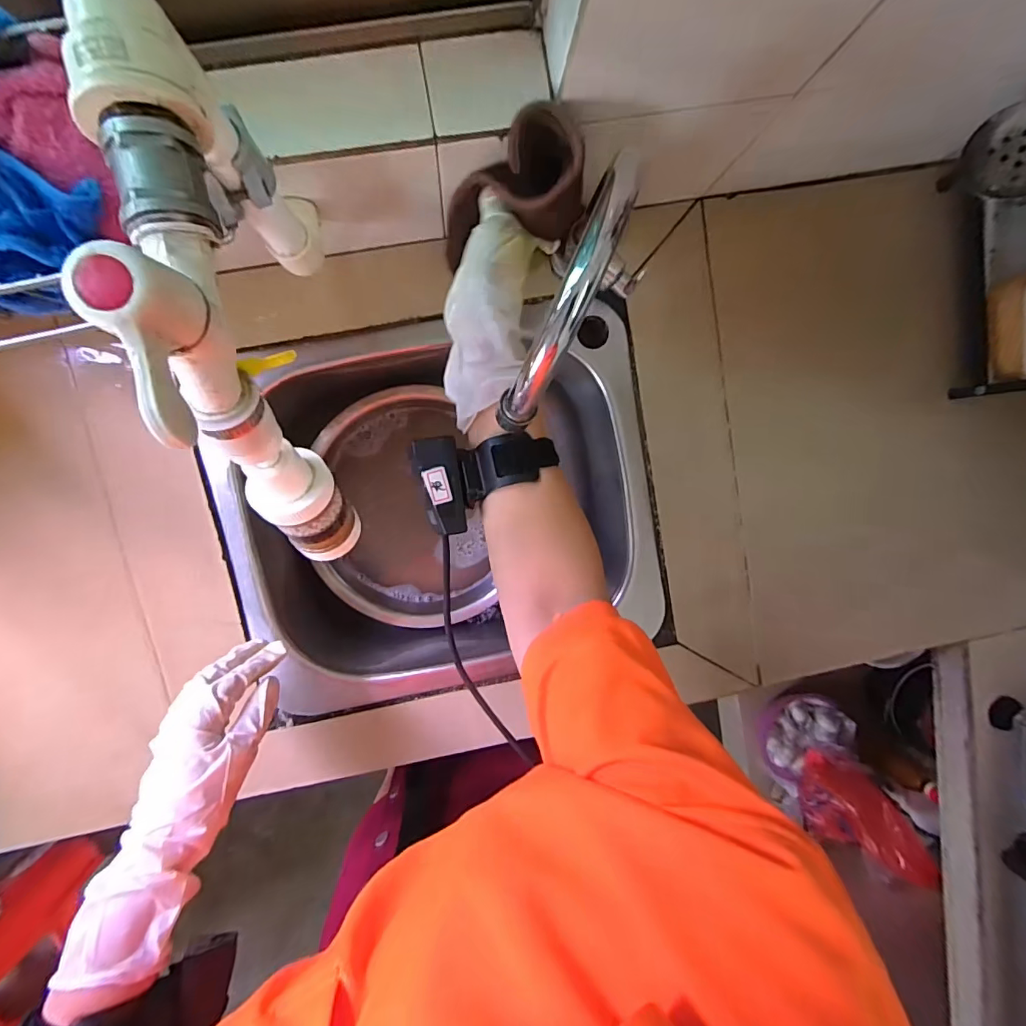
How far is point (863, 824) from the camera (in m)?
0.875
